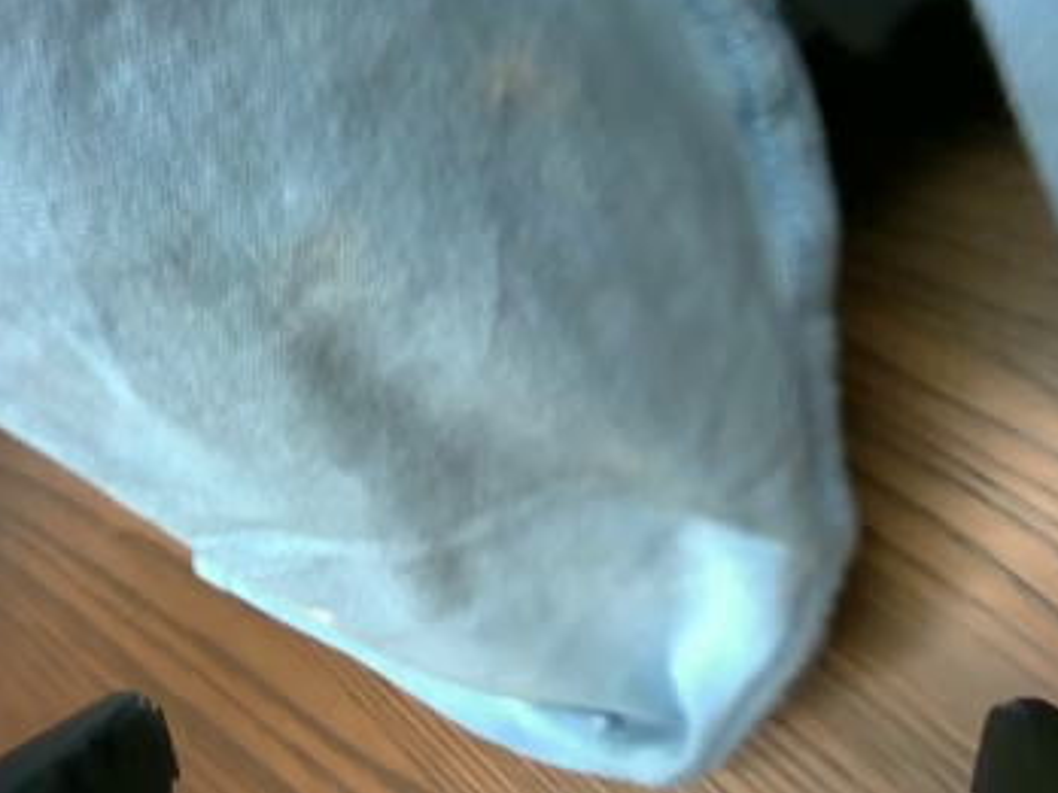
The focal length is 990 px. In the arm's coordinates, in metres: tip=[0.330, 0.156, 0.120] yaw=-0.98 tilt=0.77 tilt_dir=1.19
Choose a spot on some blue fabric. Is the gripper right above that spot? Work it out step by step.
Blue fabric: pixel (272, 150)
Spot straight below the gripper: (870, 653)
Gap right in the picture ≈ -0.030 m
Gap up in the picture ≈ 0.061 m
Picture right, in the arm's axes = (cos(yaw), sin(yaw)) = (cos(-0.98), sin(-0.98)) = (0.557, -0.830)
Picture up, in the arm's axes = (-sin(yaw), cos(yaw)) = (0.830, 0.557)
Move = gap right × picture right + gap up × picture up = -0.030 × (0.557, -0.830) + 0.061 × (0.830, 0.557) = (0.034, 0.059) m
Target = tip + move = (0.330, 0.156) + (0.034, 0.059) = (0.364, 0.215) m
Distance to move = √(0.034² + 0.059²) = 0.068 m
Lined up (within 0.02 m)? 0.068 ≥ 0.02, so no
